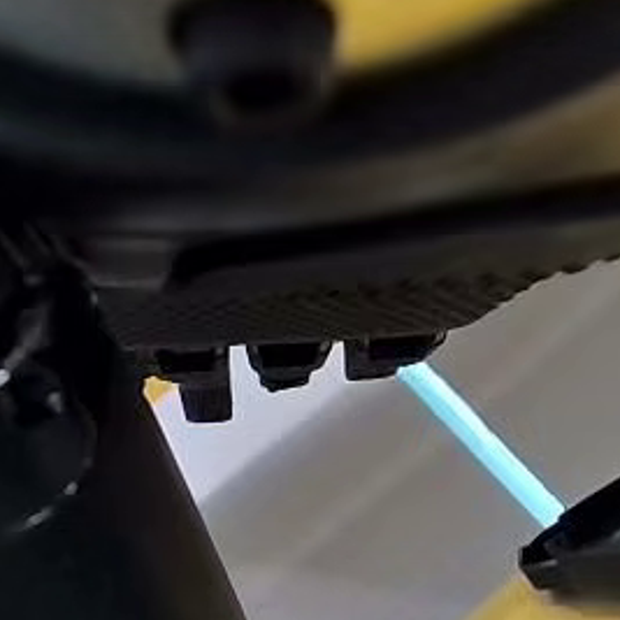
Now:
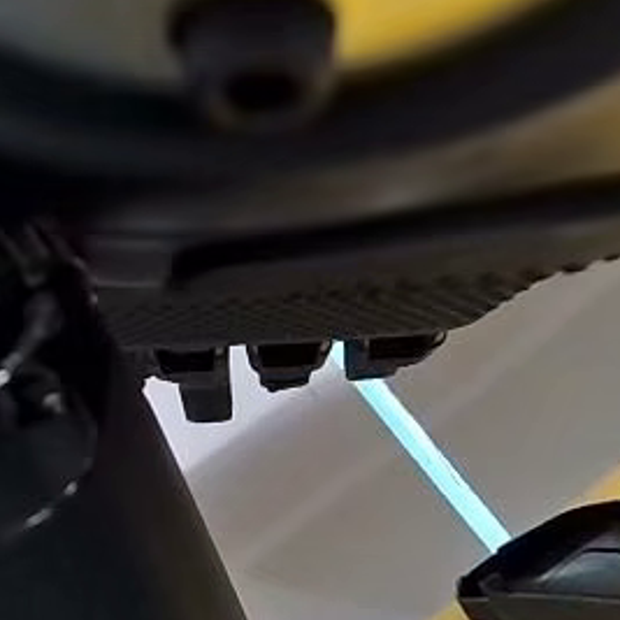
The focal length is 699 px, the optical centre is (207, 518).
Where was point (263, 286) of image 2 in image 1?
on the gripper
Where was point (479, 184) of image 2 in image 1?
on the gripper
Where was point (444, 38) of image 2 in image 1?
on the gripper
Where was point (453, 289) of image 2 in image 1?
on the gripper
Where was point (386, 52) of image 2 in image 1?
on the gripper
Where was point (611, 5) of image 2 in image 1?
on the gripper
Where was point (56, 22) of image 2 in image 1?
on the gripper
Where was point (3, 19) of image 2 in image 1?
on the gripper
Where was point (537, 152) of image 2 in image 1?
on the gripper
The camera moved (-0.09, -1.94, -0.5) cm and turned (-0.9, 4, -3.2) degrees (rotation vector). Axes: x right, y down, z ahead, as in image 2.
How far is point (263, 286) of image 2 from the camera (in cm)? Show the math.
In image 1: it moves with the camera, so can't triangulate
Depth ≈ 6.9 cm
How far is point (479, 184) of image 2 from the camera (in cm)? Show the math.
In image 1: it moves with the camera, so can't triangulate
Depth ≈ 5.7 cm
